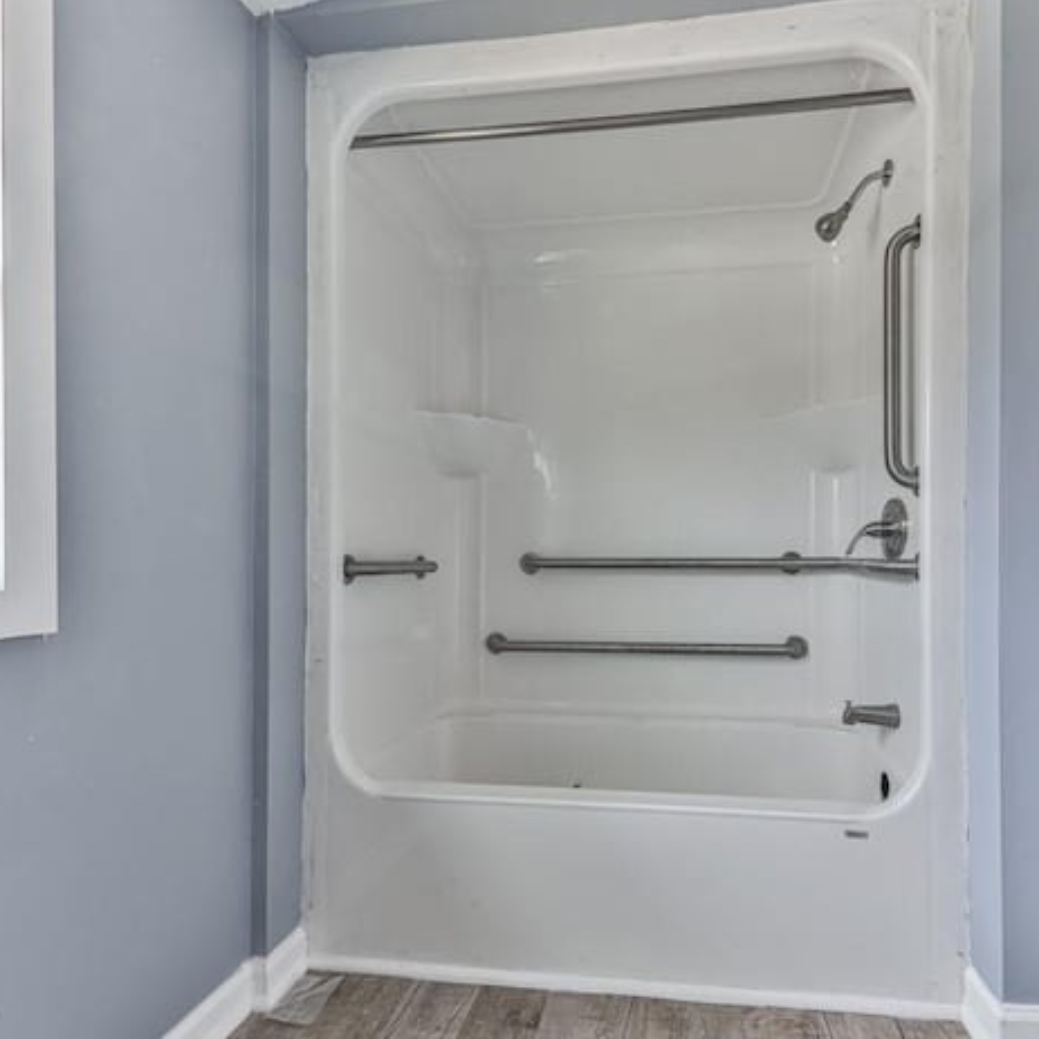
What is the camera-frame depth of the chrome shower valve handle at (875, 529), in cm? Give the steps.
Edge pixels: (849, 541), (908, 540)
Physical size parallel to the image plane ≈ 14.1 cm
Size in the image = √((908 − 849)² + (541 − 540)²) = 59 px
Focal length ≈ 770 px
Distance from the camera = focal length × physical size / size in the image = 770 × 14.1 / 59 = 184.0 cm
